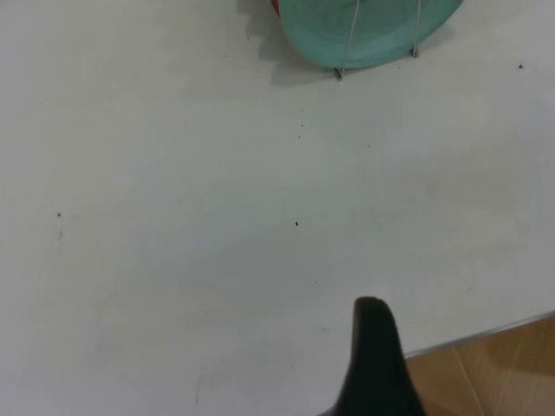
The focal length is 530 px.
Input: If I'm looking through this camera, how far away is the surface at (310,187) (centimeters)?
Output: approximately 48.4 cm
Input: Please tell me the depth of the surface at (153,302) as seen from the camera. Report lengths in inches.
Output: approximately 17.3 in
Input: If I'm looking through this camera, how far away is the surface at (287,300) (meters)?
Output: approximately 0.434 m
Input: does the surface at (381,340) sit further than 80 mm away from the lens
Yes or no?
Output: yes
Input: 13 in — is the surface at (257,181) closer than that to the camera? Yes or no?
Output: no
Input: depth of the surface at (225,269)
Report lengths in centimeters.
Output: approximately 44.9 cm
